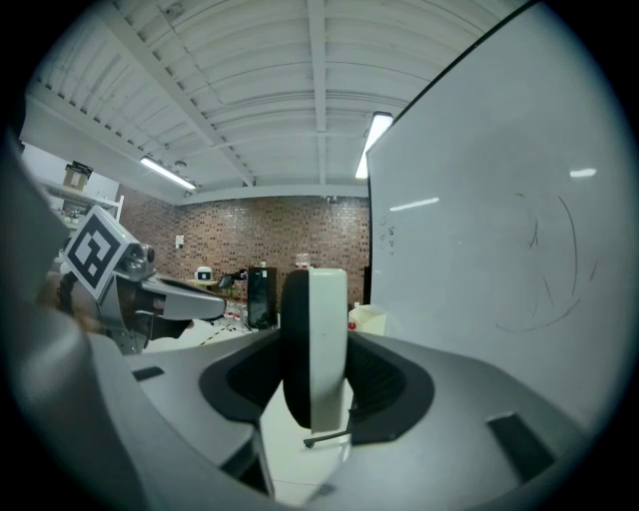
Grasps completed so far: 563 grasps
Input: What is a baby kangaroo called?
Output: A joey
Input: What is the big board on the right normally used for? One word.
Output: Writing
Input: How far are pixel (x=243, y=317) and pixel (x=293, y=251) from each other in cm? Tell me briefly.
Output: Best guess: 147.7 centimeters.
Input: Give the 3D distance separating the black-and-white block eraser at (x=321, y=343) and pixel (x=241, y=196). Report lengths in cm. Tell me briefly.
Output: Just about 350.8 centimeters.
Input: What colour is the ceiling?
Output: White
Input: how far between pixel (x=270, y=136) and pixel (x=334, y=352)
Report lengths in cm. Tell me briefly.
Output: Straight line: 222.3 centimeters.
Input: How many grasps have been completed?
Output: 563 grasps
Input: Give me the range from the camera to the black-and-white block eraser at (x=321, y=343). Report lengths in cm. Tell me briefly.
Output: Approximately 8.2 centimeters.
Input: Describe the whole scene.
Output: A wide fisheye view shows a grey gripper with black fingertips holding an upright black and white block. Another gripper with a square black-and-white marker is on the left, and a large board with faint marks stands on the right. Behind them are a brick-patterned wall, assorted equipment and a beamed ceiling with strip lights.
